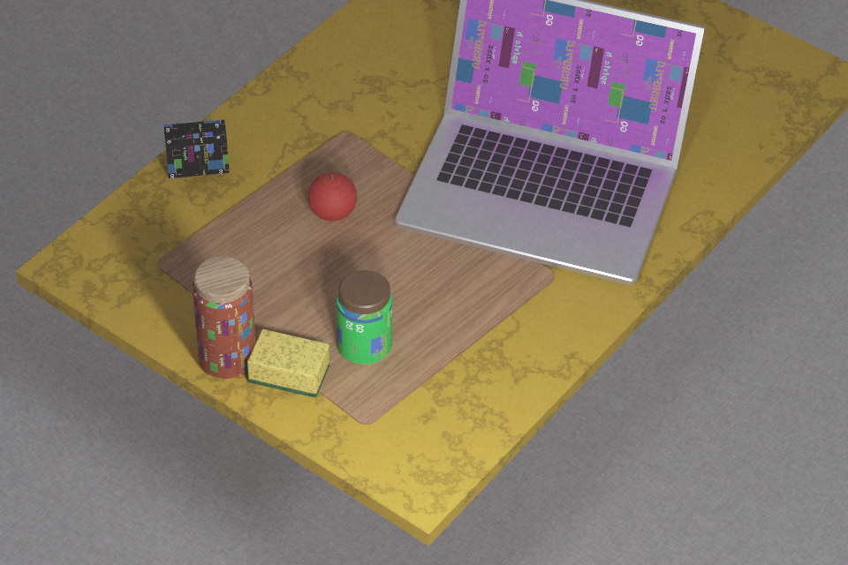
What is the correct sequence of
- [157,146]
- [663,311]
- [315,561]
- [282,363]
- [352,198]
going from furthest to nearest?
[157,146] → [663,311] → [315,561] → [352,198] → [282,363]

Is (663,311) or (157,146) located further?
(157,146)

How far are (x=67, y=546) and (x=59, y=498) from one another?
9.7 cm

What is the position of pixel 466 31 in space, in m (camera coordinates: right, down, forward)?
(0.057, -0.332, 3.037)

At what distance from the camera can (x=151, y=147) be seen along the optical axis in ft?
13.744

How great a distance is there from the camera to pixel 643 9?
3.267 metres

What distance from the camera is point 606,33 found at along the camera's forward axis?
2982 mm

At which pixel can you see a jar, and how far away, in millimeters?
(223, 316), 2703 millimeters

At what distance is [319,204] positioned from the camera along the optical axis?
293.5 centimetres

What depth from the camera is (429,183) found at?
3004 mm

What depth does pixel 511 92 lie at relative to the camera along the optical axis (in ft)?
10.016

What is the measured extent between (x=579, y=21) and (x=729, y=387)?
102.7cm

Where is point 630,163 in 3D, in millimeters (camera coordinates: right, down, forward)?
(272, -157, 3034)

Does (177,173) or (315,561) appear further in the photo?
(315,561)

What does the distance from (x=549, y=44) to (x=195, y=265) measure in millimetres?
548

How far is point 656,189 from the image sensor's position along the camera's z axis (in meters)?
3.002

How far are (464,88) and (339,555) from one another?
87.3 centimetres

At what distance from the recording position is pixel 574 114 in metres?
3.040
